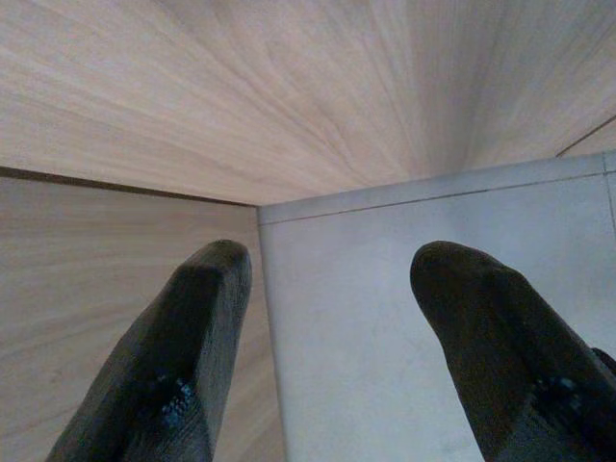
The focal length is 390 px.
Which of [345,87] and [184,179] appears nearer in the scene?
[345,87]

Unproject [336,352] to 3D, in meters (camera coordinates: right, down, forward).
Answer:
(0.049, 0.233, 0.746)

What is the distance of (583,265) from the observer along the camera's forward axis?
60.0cm

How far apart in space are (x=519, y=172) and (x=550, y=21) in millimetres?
501

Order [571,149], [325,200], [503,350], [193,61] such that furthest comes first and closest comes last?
[325,200] > [571,149] > [193,61] > [503,350]

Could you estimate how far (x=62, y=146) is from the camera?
267 millimetres

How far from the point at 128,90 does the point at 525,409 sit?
20.6 centimetres

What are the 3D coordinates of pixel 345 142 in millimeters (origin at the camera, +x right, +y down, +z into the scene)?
(31, -79, 357)

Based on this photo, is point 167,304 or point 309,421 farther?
point 309,421

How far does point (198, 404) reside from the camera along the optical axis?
2.39 inches

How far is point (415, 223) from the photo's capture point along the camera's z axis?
68.6 centimetres

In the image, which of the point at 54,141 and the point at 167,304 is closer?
the point at 167,304

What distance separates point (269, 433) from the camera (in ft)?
2.42

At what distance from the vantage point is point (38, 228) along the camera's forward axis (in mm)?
345

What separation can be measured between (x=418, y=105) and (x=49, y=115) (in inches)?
8.95

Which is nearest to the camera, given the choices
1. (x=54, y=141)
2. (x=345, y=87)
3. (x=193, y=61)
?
(x=193, y=61)

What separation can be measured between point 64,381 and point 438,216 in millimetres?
566

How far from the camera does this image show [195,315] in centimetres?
6.5

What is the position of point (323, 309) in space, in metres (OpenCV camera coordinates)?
(0.025, 0.152, 0.753)

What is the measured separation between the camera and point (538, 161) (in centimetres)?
61.1

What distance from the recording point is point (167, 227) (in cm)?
49.2

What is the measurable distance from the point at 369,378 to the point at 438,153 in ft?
1.49

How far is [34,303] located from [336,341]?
0.52m
